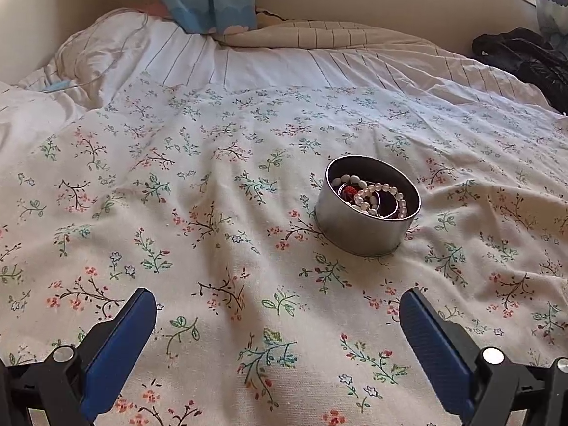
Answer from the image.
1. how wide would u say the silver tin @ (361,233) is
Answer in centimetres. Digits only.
9
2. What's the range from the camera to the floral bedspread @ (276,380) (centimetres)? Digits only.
15
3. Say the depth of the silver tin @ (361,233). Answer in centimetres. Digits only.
26
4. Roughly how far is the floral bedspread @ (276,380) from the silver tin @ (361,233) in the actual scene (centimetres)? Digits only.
15
